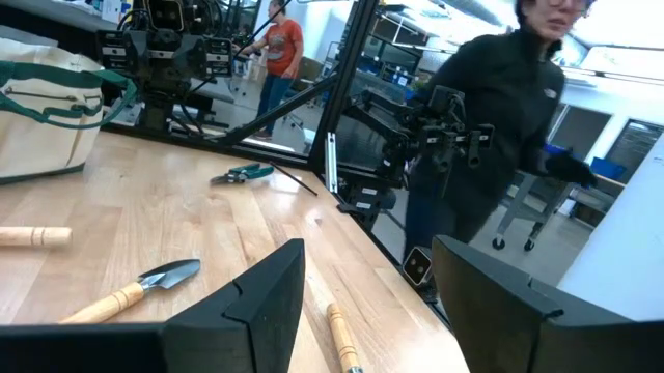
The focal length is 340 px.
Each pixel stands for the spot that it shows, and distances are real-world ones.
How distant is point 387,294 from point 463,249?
14.28 inches

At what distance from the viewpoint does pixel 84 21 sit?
822 millimetres

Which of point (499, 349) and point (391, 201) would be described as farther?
point (391, 201)

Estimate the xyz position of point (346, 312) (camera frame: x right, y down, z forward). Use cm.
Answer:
(1.2, 13.7, 37.4)

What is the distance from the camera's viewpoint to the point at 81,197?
39.8 cm

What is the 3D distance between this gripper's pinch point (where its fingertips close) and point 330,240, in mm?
413

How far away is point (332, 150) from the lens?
787mm

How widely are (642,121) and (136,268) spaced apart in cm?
571.5

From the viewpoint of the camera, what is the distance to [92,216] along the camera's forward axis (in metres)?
0.38

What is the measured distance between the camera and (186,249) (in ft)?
1.24

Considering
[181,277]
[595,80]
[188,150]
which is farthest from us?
[595,80]

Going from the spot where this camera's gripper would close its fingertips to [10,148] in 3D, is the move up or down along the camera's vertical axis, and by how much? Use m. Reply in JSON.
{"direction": "up", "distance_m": 0.064}

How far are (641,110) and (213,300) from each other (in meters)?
5.83

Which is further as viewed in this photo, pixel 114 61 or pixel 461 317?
pixel 114 61

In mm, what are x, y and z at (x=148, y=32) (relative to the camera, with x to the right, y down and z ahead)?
(-265, -225, 474)

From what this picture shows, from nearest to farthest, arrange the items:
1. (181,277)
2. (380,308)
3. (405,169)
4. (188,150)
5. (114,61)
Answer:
(181,277) < (380,308) < (114,61) < (188,150) < (405,169)

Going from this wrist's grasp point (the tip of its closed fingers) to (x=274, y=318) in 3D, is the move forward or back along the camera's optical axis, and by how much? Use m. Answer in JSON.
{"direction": "back", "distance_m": 0.038}

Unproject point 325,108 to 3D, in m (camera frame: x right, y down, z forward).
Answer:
(-0.023, -0.192, 0.790)

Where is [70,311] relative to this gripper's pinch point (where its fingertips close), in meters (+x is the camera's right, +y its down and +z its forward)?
(-0.216, 0.075, 0.148)

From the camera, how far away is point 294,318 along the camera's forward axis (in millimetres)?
90

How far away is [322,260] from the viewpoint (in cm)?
45.7

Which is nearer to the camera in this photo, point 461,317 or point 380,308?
point 461,317

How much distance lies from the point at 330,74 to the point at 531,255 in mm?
3230

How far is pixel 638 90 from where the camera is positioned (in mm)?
4284

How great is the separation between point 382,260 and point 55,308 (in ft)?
1.28

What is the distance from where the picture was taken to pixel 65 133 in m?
0.40

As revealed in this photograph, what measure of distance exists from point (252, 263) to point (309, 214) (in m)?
0.20
